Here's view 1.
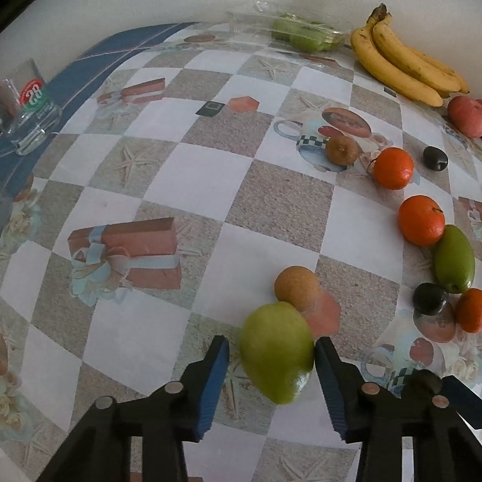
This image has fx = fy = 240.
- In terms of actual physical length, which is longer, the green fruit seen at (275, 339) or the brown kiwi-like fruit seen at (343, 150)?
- The green fruit.
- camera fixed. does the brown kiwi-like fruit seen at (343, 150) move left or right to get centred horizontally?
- Left.
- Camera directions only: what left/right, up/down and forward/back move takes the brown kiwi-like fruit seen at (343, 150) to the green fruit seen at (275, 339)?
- Left by 5.4 cm; down by 12.7 cm; back by 5.3 cm.
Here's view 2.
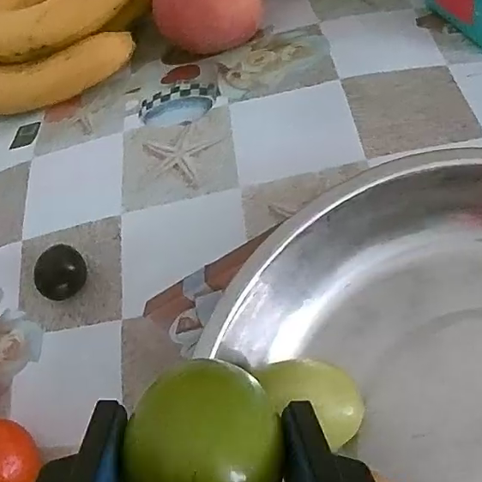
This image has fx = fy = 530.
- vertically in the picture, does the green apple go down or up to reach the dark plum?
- Up.
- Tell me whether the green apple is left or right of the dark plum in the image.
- Right.
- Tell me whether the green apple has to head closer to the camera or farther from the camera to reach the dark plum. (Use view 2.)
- Farther.
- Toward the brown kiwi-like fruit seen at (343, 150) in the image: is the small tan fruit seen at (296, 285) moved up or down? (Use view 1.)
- Up.
